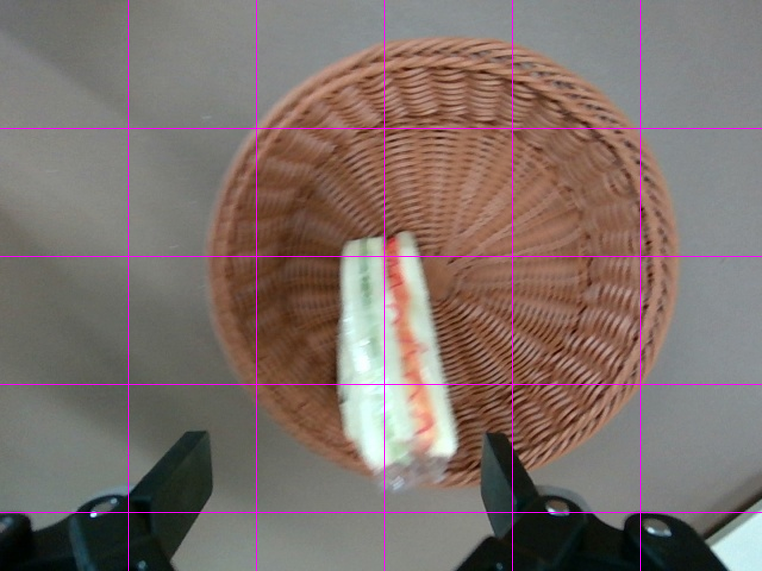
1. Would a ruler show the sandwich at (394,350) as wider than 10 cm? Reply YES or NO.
NO
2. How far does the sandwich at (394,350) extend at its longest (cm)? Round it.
approximately 16 cm
